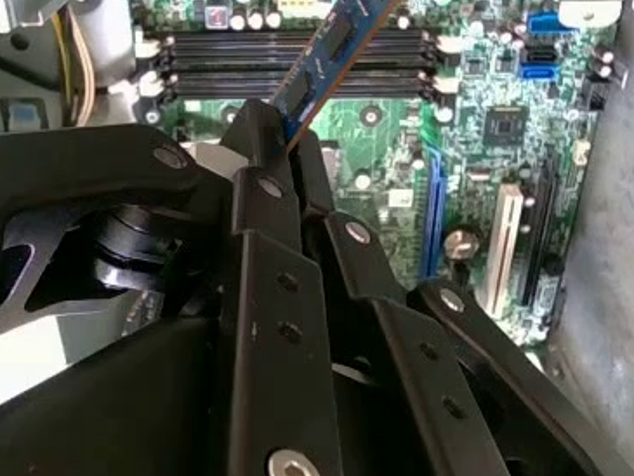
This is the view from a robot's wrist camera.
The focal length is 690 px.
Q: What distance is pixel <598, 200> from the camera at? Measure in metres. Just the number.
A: 0.39
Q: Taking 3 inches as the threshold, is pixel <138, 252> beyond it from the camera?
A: yep
